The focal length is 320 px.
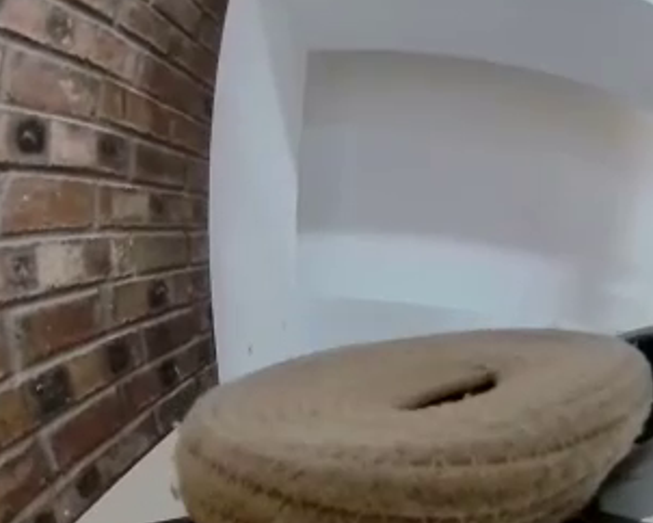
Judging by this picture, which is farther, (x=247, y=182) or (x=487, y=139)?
(x=487, y=139)

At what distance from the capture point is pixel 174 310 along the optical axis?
47.5cm

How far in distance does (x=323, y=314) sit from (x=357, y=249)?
0.143 metres

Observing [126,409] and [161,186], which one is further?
[161,186]

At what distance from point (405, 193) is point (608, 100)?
1.507ft

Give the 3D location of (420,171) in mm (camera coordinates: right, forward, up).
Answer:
(166, 603, 170)

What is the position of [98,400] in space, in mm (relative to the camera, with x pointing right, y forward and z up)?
(-264, 319, -136)

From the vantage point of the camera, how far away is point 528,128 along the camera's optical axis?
55.4 cm

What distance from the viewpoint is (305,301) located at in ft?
2.166

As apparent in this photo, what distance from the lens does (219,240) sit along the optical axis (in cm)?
34.9

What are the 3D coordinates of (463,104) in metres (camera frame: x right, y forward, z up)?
(0.237, 0.579, 0.302)

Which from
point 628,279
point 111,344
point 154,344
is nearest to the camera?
point 111,344

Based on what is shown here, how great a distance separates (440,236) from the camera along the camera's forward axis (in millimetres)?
599

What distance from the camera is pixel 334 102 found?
24.80 inches

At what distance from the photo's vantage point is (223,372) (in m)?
0.351

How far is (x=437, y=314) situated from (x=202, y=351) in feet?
1.435

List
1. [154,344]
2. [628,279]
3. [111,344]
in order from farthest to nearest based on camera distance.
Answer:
[628,279]
[154,344]
[111,344]

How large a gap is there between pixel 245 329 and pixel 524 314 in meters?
0.518

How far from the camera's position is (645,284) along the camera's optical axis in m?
0.503

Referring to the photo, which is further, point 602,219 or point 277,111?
point 602,219

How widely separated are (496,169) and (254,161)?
42.5 cm

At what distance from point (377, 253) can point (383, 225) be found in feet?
0.176

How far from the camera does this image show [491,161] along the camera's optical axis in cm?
57.2
